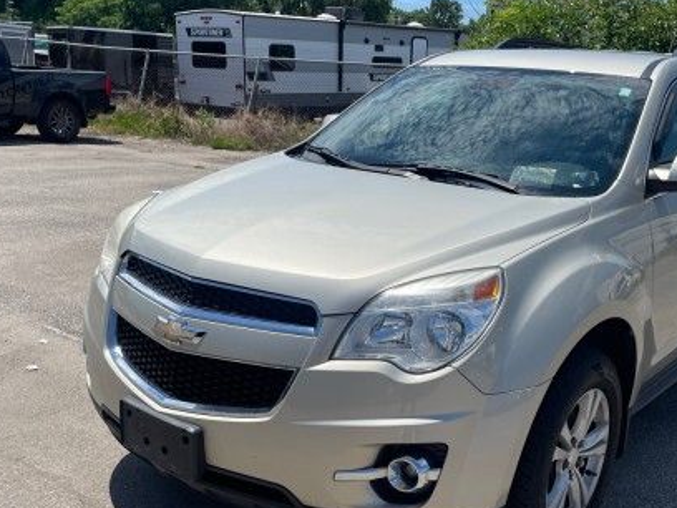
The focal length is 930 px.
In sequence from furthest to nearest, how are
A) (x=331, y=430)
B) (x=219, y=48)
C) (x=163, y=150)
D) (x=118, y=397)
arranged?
(x=219, y=48), (x=163, y=150), (x=118, y=397), (x=331, y=430)

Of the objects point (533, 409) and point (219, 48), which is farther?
point (219, 48)

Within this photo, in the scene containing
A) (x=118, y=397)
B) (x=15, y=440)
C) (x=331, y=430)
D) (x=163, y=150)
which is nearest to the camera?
(x=331, y=430)

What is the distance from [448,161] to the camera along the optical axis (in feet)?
13.0

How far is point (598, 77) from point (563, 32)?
824 centimetres

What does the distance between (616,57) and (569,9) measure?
310 inches

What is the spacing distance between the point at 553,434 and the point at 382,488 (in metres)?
0.62

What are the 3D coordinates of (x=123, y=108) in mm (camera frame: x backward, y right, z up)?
(-19707, -4411, 2979)

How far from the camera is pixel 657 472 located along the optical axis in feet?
13.6

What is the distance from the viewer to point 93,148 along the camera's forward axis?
15967mm

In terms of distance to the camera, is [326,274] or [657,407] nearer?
[326,274]

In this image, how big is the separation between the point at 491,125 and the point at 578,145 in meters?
0.41

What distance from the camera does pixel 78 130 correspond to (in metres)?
16.9

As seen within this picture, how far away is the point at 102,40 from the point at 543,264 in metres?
23.8

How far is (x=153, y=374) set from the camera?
320 centimetres

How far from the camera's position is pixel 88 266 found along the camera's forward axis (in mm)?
7505

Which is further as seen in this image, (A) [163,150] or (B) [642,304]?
(A) [163,150]

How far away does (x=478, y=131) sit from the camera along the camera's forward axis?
4089 millimetres

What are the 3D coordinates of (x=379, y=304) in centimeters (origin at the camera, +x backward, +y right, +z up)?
(-283, 12, -15)

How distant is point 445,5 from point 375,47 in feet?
151

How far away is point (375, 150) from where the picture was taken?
14.0 feet

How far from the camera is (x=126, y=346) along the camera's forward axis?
3.35 metres

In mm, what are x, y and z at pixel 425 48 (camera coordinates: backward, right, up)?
(-27512, 2569, 6005)
